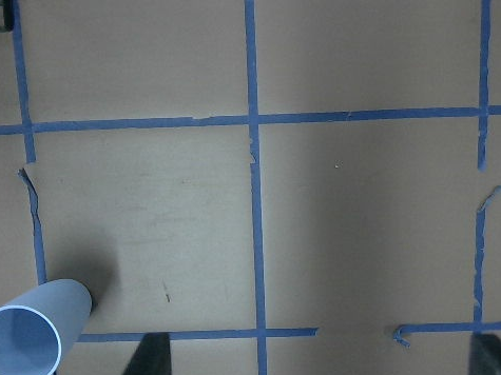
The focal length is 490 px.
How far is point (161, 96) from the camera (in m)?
0.515
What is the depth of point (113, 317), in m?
0.550
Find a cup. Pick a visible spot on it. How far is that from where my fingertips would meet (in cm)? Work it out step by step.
Where the fingertips would meet: at (315, 345), depth ≈ 16.0 cm
Cup: at (25, 336), depth ≈ 50.1 cm
Forward = object depth − fingertip depth = 50.1 − 16.0 = 34.1 cm
Right of the fingertips ≈ -27.3 cm
Down from the fingertips ≈ 11.6 cm
Total distance = √(forward² + right² + down²) = √(34.1² + (-27.3)² + 11.6²) = 45.2 cm
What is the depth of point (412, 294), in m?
0.542
